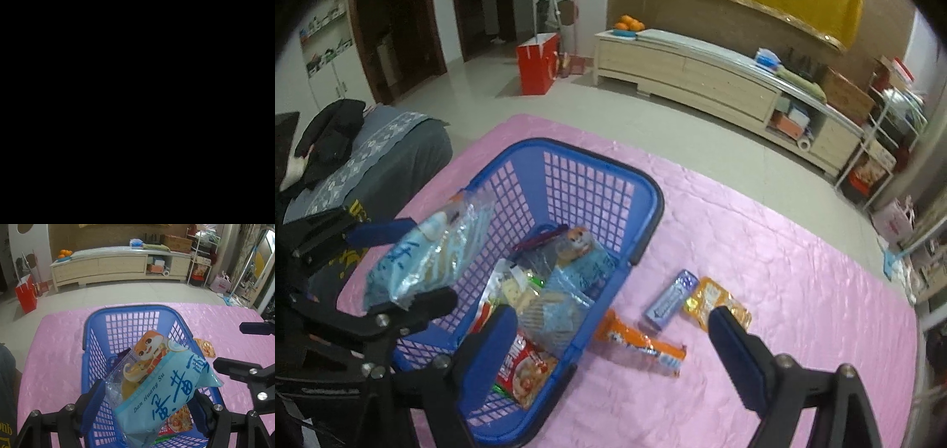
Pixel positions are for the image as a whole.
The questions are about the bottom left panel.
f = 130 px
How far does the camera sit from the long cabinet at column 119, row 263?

About 130.6 centimeters from the camera.

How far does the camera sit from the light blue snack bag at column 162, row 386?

About 8.0 centimeters from the camera.

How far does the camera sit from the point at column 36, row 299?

About 121.1 centimeters from the camera.

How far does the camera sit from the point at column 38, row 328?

About 37.3 centimeters from the camera.

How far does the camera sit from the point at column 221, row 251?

About 123.3 centimeters from the camera.

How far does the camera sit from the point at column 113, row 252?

About 119.2 centimeters from the camera.

